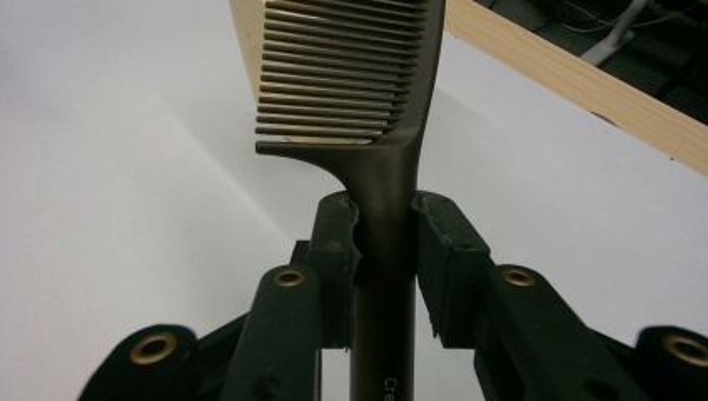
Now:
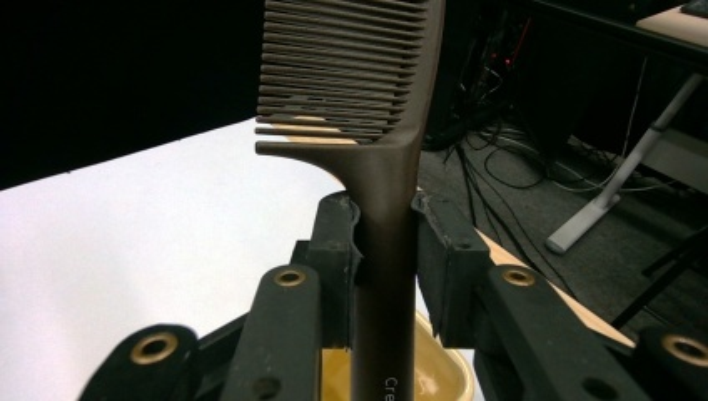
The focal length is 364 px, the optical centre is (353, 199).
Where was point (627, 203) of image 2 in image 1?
[640, 40]
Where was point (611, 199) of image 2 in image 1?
[623, 36]
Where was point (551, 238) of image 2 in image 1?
hidden
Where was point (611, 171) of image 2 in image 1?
[627, 6]
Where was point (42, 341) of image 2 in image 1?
[47, 67]
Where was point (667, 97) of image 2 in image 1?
out of view
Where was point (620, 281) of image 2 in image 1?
hidden
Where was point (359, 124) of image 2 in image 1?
moved
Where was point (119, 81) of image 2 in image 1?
out of view
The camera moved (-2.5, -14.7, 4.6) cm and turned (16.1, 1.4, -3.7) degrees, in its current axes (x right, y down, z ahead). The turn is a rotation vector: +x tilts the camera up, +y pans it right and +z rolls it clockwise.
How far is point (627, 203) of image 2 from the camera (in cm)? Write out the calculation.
In image 1: (640, 40)
Lens distortion: small
Without the rotation = (640, 40) rotated by (-16.1, -1.4, 3.7) degrees = (613, 169)
Parallax in y = 169 - 203 = -34 px
Pixels from centre = 169 - 199 = -30 px
Depth = (focal length * move down - pixels from centre * move ahead) / parallax = (364 * (-14.7) - (-30) * 4.6) / (-34) = (-5350.8 - (-138)) / (-34) = -5212.8 / (-34) = 153.3 cm
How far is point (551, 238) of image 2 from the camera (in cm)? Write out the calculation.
In image 1: hidden, so can't triangulate
Depth by eye ≈ 127.3 cm
